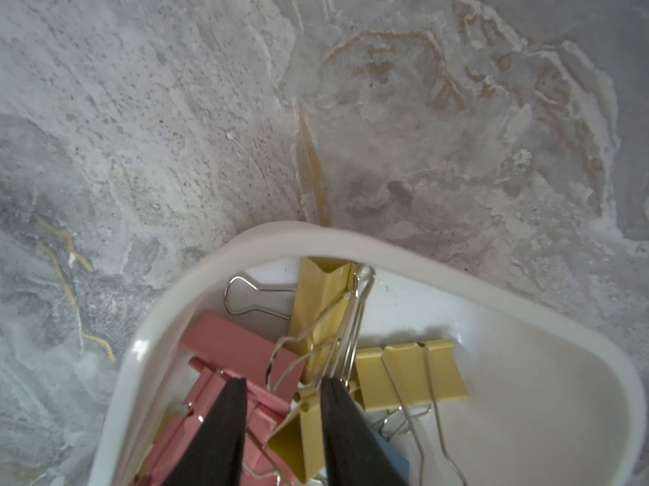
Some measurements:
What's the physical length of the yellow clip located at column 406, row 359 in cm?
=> 5.0 cm
